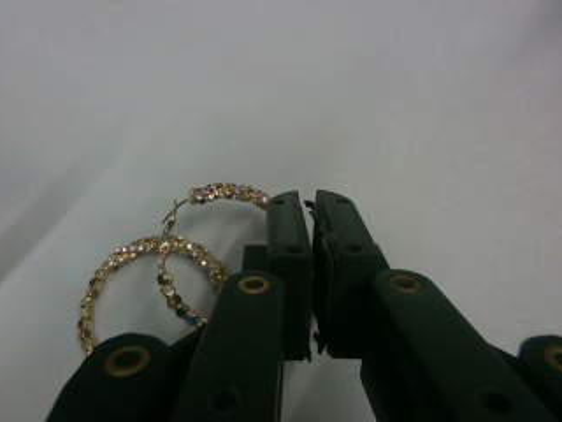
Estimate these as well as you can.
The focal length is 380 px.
Estimate the camera's range to the spot at (25,181). Answer in a sentence.
That's 12.9 centimetres.

From this vantage point, how far off is the spot at (104,203)? Tell me briefly.
About 12.5 centimetres from the camera.

Checking: how far is the spot at (165,138) from my camera right now? Answer in a sentence.
The camera is 13.7 centimetres from the spot at (165,138).

Can you tell how far the spot at (259,180) is from the camera? Tell me briefly.
Looks like 12.9 centimetres.

Say the depth of the spot at (236,236). Tell me briefly.
11.8 centimetres, roughly.

